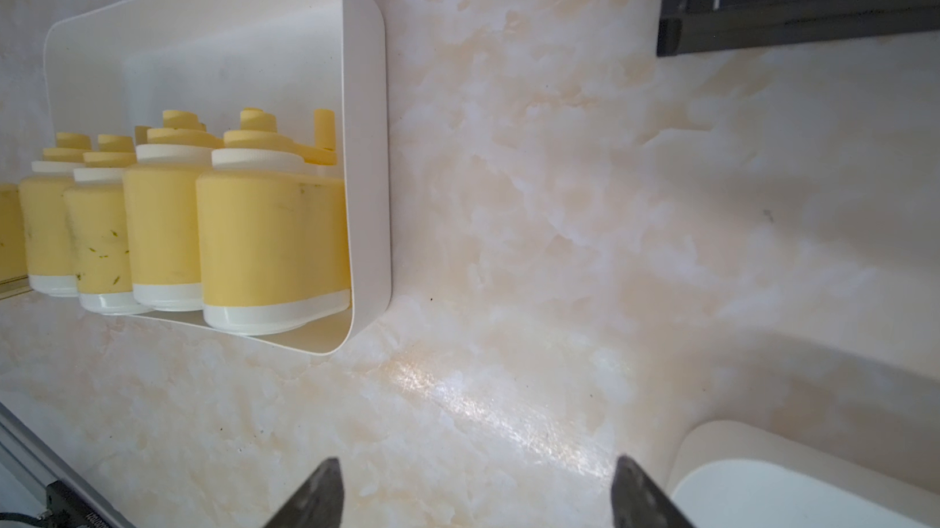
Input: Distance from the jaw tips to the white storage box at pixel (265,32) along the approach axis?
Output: 215mm.
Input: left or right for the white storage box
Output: Left.
